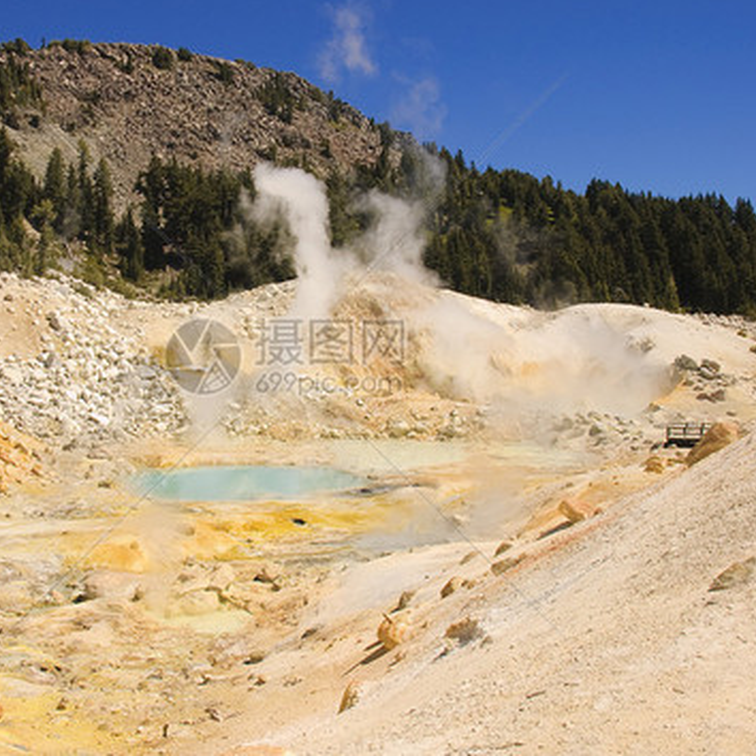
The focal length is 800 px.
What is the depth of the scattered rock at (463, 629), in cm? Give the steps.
Edge pixels: (445, 636), (483, 625)
Real size ≈ 33.9 cm
Size in the image = √((483 − 445)² + (636 − 625)²) = 40 px
Distance from the camera = focal length × real size ÷ size in the image = 800 × 33.9 ÷ 40 = 678.0 cm
